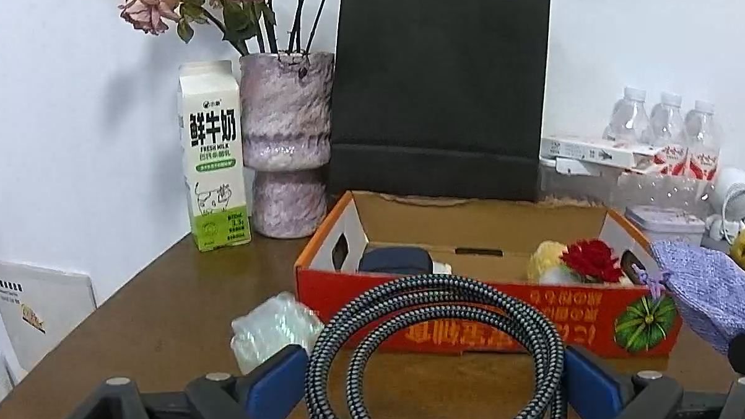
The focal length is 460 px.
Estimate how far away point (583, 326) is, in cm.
35.3
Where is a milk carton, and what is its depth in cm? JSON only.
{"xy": [209, 89], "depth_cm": 48.0}
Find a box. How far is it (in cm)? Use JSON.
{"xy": [487, 240], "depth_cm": 56.5}
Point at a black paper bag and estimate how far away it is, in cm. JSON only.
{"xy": [439, 72], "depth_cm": 51.4}
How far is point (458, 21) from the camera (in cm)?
49.3
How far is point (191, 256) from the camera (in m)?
0.515
